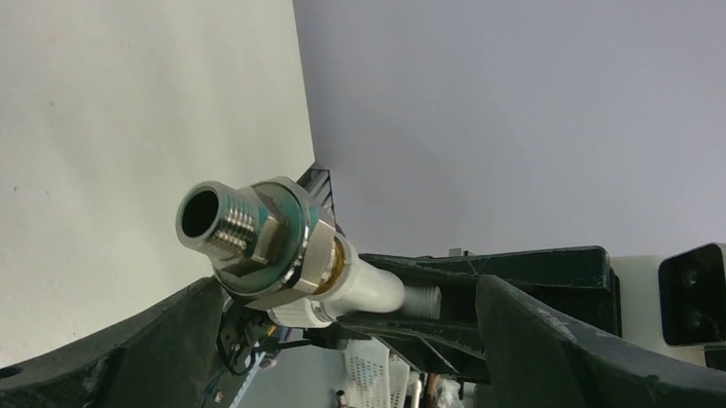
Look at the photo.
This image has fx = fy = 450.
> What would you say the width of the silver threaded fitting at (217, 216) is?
About 1.0in.
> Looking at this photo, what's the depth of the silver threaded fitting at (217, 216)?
About 5.5in.
